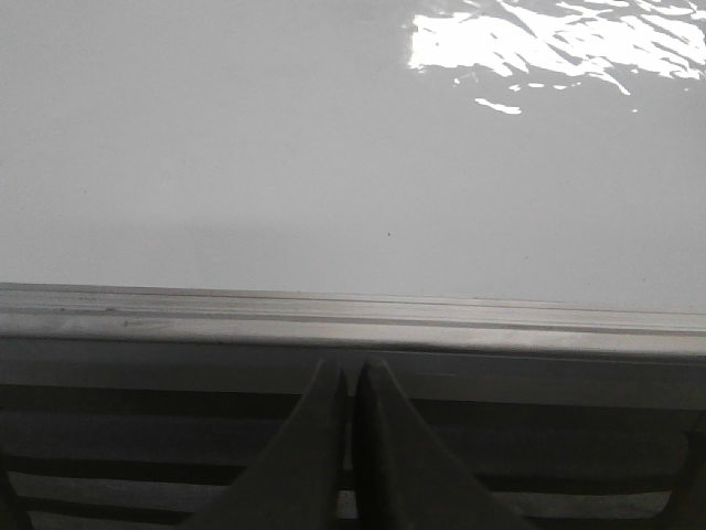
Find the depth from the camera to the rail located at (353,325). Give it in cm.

19 centimeters.

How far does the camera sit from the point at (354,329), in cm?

19 centimeters.

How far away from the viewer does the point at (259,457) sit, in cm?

8 centimeters.

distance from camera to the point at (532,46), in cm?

21 centimeters.

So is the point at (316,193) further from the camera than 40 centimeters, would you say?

No.

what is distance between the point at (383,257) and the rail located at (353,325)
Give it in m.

0.03 meters.

